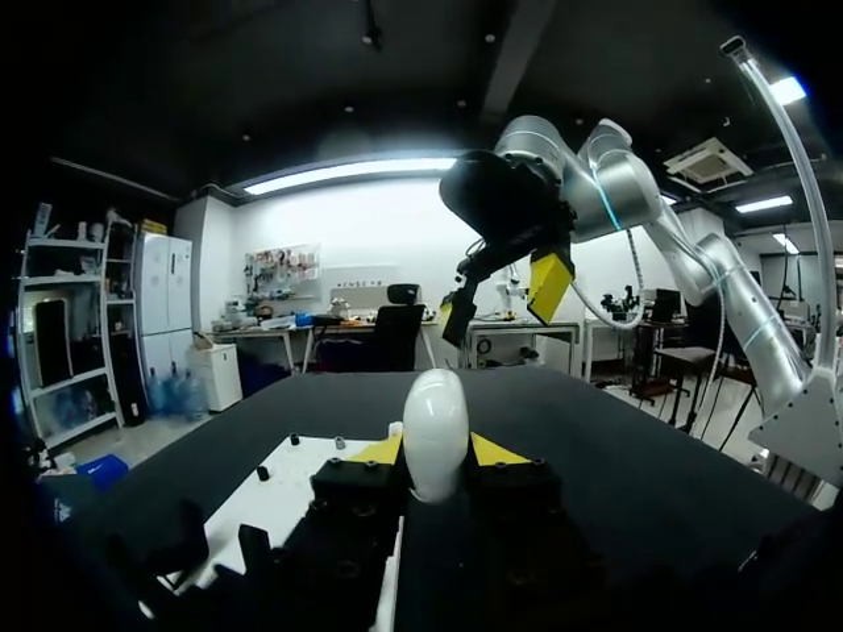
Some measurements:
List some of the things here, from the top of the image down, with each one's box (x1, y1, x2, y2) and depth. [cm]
tool pegboard: [244, 245, 321, 300]; 299.3 cm
black office chair: [366, 284, 424, 371]; 209.8 cm
white desk: [582, 319, 611, 383]; 265.4 cm
white desk: [460, 320, 581, 375]; 236.3 cm
white desk: [208, 321, 439, 373]; 244.1 cm
white cabinet: [191, 344, 242, 412]; 196.9 cm
white board: [179, 436, 403, 632]; 16.8 cm

